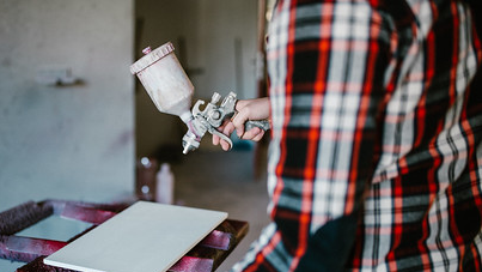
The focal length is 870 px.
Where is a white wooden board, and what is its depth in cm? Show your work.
Position in the image: (138, 242)
Opposite edges: (44, 261), (226, 216)
Apparent size = sqrt((226 - 44)**2 + (261 - 216)**2) = 187 px
Actual size ~ 37.6 cm
Distance = focal length * actual size / apparent size = 870 * 37.6 / 187 = 174.9 cm
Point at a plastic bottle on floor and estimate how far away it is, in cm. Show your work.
Position in the image: (165, 185)
Opposite edges: (164, 163), (165, 203)
Apparent size = sqrt((165 - 164)**2 + (203 - 163)**2) = 40 px
Actual size ~ 17.8 cm
Distance = focal length * actual size / apparent size = 870 * 17.8 / 40 = 387.1 cm
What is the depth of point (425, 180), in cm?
130.5
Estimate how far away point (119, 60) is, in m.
3.096
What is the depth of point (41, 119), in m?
3.130
